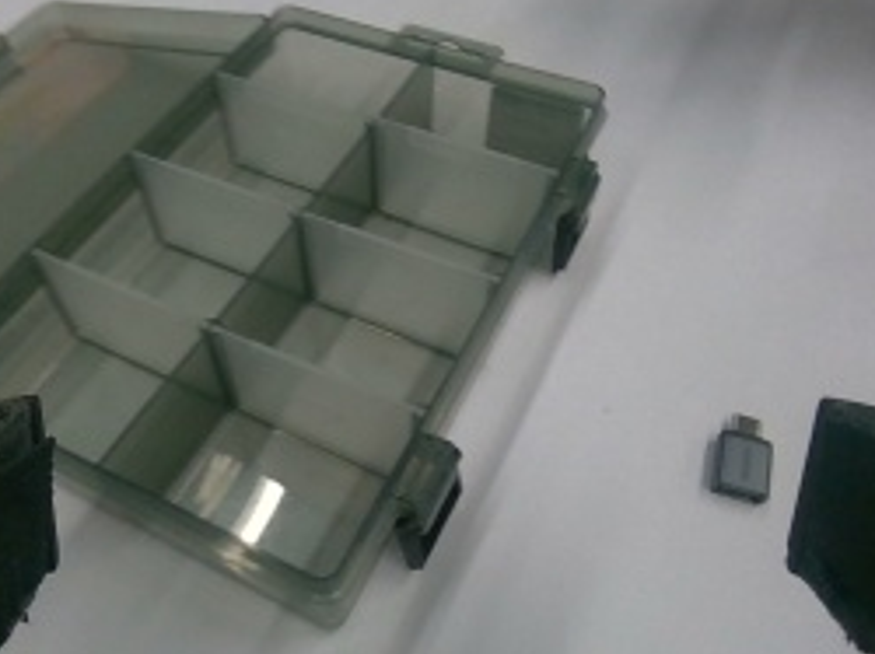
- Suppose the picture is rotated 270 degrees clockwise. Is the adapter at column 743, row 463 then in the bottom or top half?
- top
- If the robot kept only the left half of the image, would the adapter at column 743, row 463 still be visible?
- no
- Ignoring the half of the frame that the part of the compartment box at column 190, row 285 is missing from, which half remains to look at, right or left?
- left
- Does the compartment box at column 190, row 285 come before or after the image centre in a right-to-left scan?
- after
